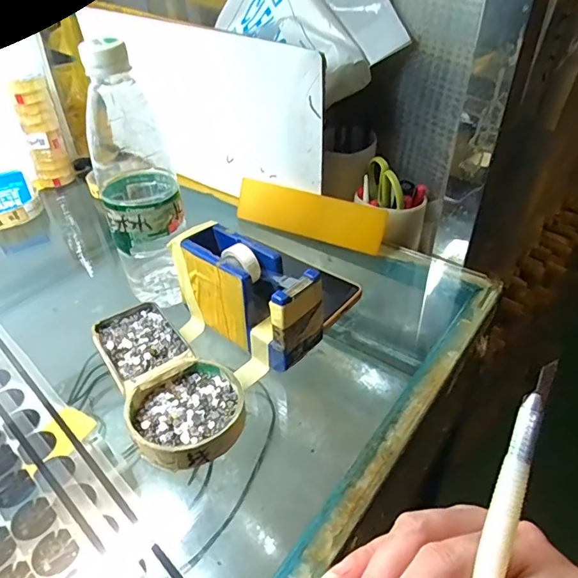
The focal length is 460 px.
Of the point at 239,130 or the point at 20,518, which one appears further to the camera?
the point at 239,130

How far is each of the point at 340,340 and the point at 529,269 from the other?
23.46 inches

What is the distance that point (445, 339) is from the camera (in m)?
0.412

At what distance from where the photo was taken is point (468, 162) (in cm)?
43.2

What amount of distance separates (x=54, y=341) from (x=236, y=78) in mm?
438

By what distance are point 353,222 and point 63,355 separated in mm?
433

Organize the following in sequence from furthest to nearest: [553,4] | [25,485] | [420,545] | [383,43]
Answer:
[383,43]
[553,4]
[25,485]
[420,545]

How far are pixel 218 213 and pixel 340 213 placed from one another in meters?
0.190

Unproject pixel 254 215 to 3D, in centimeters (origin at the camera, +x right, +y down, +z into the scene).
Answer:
(-4.3, -9.0, 56.7)

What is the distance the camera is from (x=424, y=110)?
0.525 meters

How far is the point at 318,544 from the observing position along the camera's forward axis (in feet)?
0.911

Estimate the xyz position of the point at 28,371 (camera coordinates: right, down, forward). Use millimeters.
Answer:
(-219, 69, 389)

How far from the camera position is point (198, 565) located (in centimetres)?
41.9

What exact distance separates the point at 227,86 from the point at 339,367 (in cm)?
37.3

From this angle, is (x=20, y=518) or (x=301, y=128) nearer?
(x=20, y=518)

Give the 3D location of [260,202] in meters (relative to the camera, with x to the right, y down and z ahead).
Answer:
(-0.034, -0.105, 0.560)

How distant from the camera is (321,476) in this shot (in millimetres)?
487

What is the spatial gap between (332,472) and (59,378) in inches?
14.47

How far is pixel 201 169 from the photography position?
64.8 centimetres

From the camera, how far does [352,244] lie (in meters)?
0.515

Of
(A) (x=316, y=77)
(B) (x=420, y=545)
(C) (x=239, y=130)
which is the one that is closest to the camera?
(B) (x=420, y=545)

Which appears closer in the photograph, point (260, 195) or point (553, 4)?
point (553, 4)

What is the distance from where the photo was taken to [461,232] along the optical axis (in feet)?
1.571
